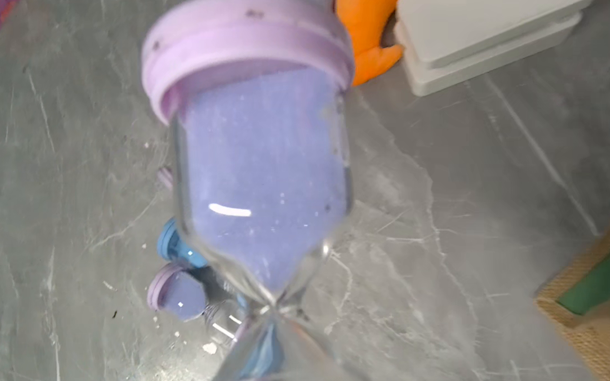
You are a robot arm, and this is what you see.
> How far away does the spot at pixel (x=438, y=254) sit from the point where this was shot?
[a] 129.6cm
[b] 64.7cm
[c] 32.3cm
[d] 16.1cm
[c] 32.3cm
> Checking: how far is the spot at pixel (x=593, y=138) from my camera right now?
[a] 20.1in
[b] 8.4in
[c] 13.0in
[c] 13.0in
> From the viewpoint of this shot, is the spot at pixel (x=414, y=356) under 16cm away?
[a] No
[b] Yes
[a] No
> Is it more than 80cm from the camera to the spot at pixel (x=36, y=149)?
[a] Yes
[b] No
[b] No
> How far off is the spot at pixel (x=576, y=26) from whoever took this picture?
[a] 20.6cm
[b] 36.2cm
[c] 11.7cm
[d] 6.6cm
[b] 36.2cm
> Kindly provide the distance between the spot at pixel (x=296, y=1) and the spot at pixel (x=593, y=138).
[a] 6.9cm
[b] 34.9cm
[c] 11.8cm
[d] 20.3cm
[b] 34.9cm
